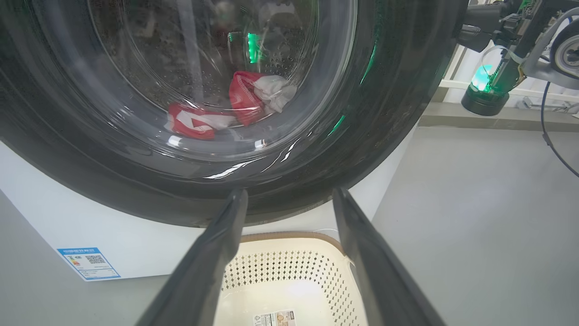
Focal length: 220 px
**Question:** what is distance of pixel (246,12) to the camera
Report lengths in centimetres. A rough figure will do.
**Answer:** 29 cm

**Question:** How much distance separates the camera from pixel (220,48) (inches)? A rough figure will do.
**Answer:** 12 in

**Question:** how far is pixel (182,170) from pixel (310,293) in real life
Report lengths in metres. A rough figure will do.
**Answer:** 0.39 m

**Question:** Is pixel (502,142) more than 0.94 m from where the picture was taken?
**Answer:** yes

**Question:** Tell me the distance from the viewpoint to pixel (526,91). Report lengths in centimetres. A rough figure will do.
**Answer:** 134 cm

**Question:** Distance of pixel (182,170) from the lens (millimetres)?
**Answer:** 305 mm

